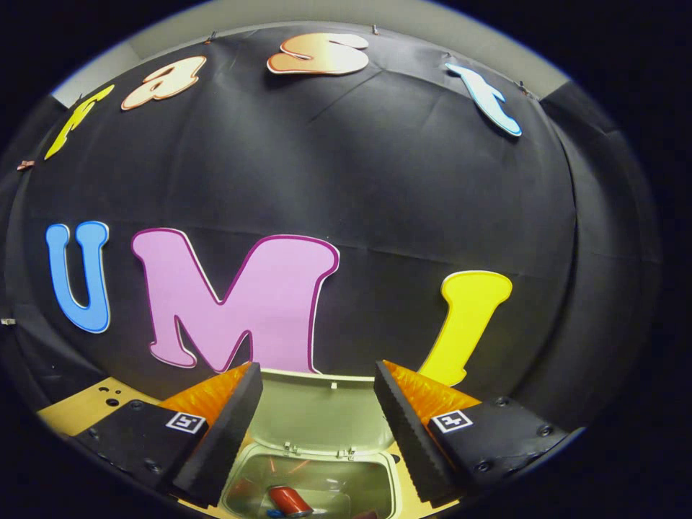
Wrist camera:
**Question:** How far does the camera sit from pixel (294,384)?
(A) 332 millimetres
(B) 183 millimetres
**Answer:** B

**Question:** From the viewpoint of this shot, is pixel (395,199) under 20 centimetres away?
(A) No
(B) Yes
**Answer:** A

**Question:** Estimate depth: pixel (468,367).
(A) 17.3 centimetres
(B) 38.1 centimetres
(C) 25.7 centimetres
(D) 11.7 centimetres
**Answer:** B

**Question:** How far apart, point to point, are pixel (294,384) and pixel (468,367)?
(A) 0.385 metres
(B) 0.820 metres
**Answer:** A

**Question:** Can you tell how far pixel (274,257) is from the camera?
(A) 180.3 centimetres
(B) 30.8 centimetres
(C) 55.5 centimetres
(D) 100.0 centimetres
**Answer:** B

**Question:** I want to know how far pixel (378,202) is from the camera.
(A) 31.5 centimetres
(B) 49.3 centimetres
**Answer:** A

